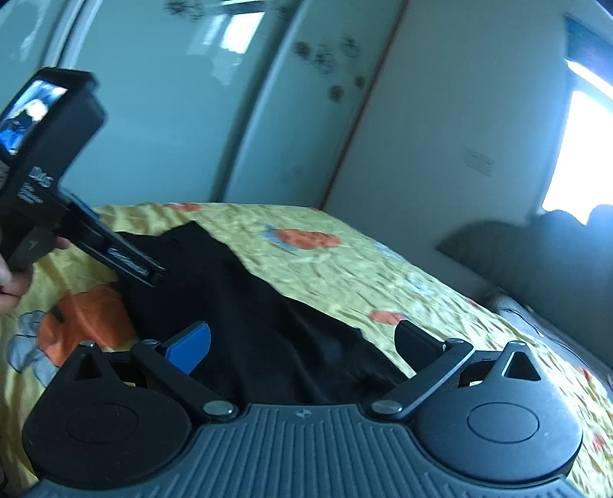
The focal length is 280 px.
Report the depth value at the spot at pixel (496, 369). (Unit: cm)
about 6.4 cm
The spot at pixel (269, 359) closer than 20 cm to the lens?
no
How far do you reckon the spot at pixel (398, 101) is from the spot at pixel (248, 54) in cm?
about 101.6 cm
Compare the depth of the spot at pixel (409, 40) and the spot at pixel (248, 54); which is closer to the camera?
the spot at pixel (248, 54)
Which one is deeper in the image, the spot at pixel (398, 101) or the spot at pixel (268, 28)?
the spot at pixel (398, 101)
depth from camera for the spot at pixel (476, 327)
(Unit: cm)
about 56.4 cm
